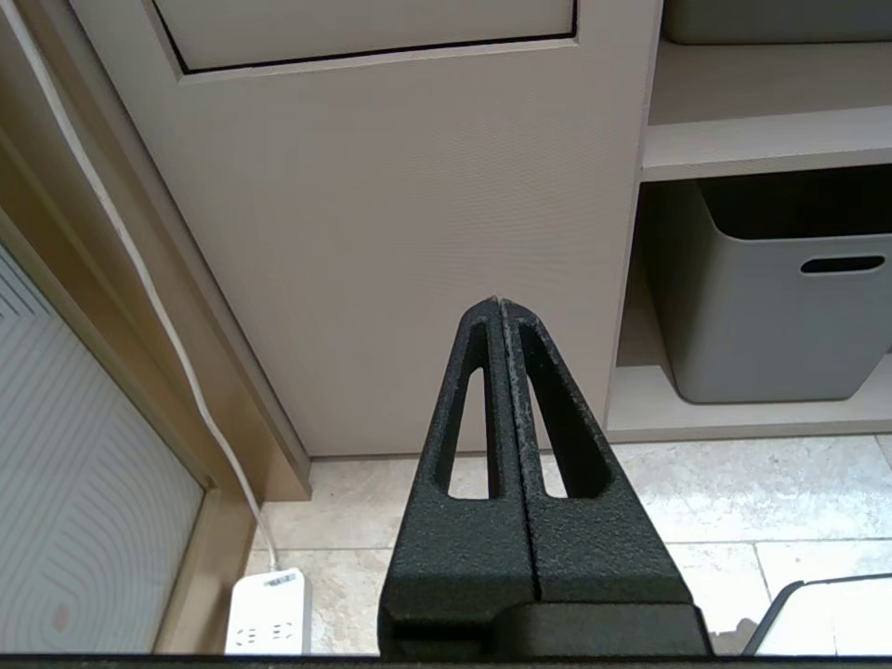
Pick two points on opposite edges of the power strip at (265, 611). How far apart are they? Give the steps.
Physical span ≈ 10.0 cm
Edge pixels: (229, 611), (310, 611)
Span in the image = 310 - 229 = 81 px
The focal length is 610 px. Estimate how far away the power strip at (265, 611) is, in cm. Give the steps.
Distance from the camera = focal length * physical span / span in the image = 610 * 10.0 / 81 = 75.3 cm
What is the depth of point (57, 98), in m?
0.395
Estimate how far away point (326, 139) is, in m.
0.494
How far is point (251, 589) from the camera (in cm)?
75.3
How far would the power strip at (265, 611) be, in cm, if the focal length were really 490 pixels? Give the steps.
Distance from the camera = focal length * physical span / span in the image = 490 * 10.0 / 81 = 60.5 cm
